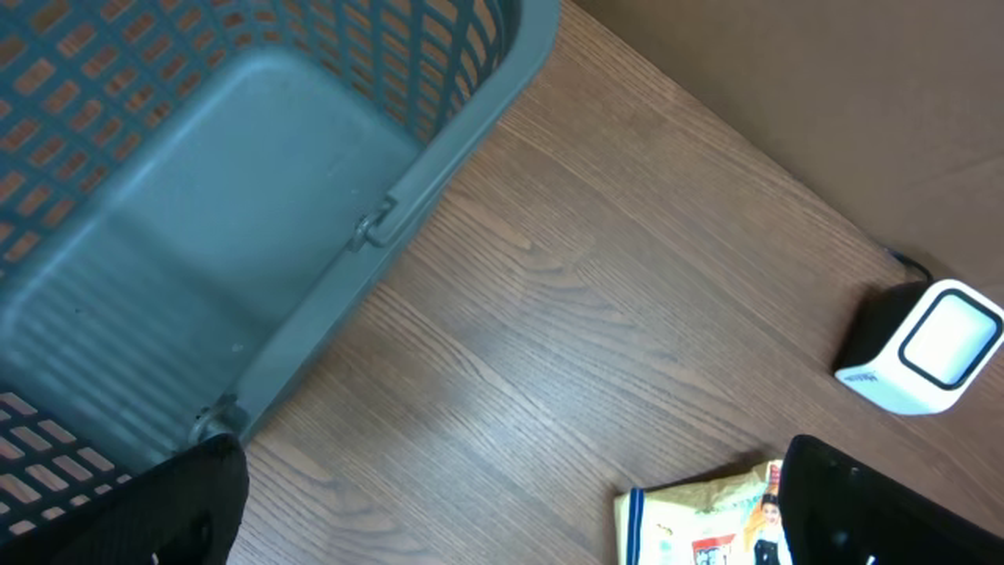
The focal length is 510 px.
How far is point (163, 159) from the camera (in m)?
0.447
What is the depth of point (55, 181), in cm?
38.7
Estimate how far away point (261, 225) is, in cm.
45.2
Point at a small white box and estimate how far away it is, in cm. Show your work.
Position in the image: (921, 346)
Edges: (878, 404), (959, 283)
Span in the image = sqrt((959 - 878)^2 + (404 - 283)^2) = 146 px
True span: about 14.0 cm
Distance from the camera = focal length * true span / span in the image = 510 * 14.0 / 146 = 48.9 cm
